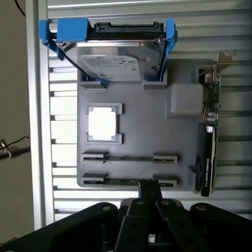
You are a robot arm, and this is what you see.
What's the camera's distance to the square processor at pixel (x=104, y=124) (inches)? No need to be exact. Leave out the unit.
13
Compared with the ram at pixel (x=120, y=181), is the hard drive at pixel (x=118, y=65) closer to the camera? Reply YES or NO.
YES
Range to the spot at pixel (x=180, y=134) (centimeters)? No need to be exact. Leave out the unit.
32
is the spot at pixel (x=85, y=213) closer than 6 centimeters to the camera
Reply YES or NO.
NO
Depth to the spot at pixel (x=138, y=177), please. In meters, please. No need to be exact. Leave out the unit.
0.33
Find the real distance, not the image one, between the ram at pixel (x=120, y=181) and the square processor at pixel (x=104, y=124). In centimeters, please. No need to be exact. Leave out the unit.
9
